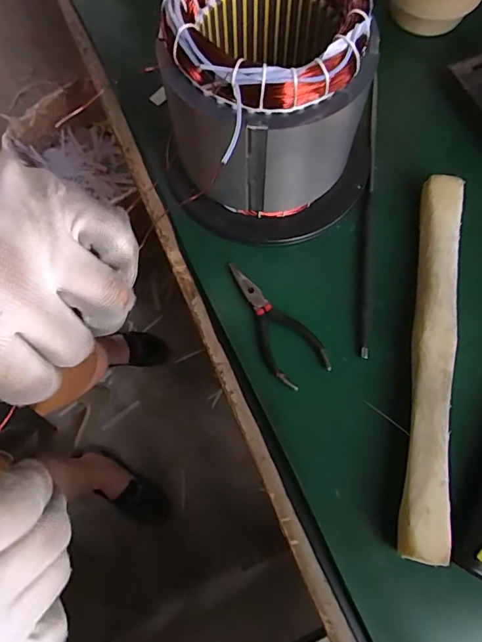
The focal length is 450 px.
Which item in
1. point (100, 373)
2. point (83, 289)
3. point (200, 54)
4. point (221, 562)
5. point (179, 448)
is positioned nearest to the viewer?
point (83, 289)

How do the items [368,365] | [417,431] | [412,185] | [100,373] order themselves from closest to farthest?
[417,431] → [368,365] → [412,185] → [100,373]

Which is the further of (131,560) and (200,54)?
(131,560)

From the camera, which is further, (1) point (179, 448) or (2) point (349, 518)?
(1) point (179, 448)

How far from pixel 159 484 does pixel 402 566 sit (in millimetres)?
848

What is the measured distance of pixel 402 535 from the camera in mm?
324

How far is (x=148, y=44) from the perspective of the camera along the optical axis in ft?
1.90

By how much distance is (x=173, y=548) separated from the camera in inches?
40.56

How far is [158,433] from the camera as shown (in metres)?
1.14

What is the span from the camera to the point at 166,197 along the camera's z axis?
1.442ft

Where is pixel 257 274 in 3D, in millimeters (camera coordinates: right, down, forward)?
(16, -44, 417)

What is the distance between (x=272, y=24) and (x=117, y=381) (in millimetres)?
983

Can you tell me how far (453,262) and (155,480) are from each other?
91.8 cm

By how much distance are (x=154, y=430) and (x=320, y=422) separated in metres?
0.85

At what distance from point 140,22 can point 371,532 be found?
24.28 inches

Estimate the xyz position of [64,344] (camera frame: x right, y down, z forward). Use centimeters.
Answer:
(-6.8, 0.9, 17.2)

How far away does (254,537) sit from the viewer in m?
1.04

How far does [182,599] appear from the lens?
38.35 inches

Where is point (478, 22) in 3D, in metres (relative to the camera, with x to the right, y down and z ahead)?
(0.310, -0.390, 0.586)

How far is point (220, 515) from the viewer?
3.478ft

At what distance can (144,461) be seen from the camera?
1112mm

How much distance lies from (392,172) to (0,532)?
45.3 centimetres

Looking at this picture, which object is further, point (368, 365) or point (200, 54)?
point (368, 365)
